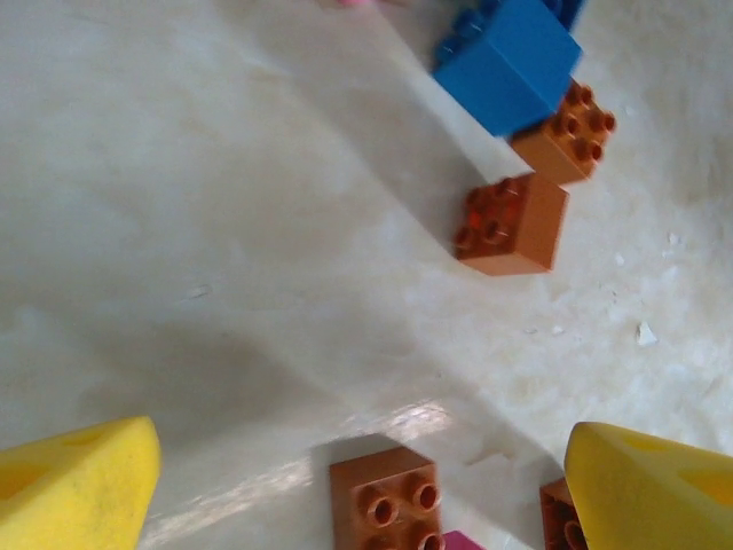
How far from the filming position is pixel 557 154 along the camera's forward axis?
0.604ft

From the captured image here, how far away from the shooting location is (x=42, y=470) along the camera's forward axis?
70 mm

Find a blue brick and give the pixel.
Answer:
[510,63]

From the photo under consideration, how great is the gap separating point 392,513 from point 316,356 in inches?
2.13

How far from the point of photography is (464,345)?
0.180 metres

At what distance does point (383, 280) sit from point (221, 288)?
0.057 metres

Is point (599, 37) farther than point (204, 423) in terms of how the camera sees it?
Yes

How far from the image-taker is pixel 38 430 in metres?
0.119

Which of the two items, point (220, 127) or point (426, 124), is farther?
point (426, 124)

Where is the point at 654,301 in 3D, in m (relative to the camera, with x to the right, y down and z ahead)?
(0.154, 0.012, 0.233)

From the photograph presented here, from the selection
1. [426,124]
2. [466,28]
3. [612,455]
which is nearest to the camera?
[612,455]

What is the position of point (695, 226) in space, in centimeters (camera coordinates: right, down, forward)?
(19.0, -3.0, 25.2)

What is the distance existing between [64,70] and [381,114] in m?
0.101

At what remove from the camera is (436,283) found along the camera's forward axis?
0.575 ft

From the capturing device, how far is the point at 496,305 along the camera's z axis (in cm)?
18.7

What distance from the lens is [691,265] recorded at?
24.8cm

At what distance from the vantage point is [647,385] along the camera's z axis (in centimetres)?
22.8

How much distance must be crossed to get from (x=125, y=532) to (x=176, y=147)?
0.103 meters
